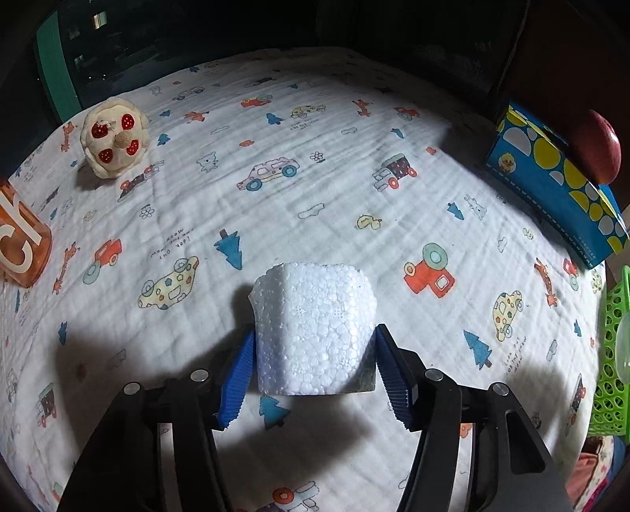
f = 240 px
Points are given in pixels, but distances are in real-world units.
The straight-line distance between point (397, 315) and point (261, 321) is 0.077 meters.
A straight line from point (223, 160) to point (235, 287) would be 0.124 meters long.
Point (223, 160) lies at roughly 0.190 meters from the camera.
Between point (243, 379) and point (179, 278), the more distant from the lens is point (179, 278).
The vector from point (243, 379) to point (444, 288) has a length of 0.131 meters.
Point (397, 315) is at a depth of 0.134 meters.
